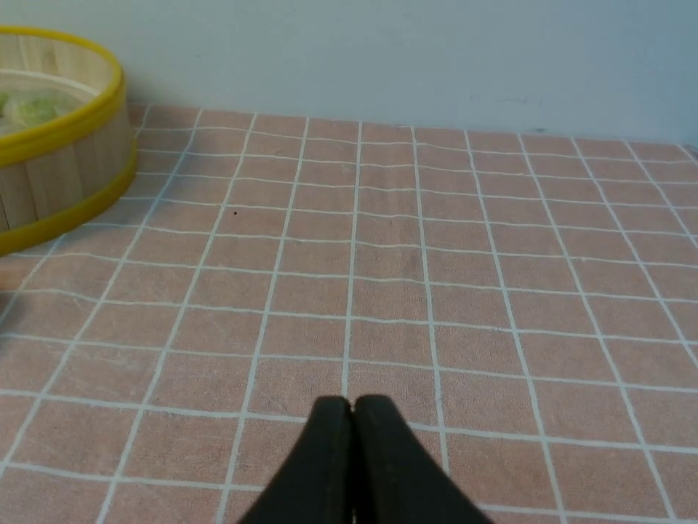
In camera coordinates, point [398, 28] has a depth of 57.1 centimetres.
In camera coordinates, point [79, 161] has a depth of 42.5 centimetres.
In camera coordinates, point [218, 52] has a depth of 59.1 centimetres.
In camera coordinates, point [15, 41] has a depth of 53.0 centimetres.
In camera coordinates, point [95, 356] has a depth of 34.6 centimetres.
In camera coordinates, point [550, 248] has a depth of 45.9 centimetres.
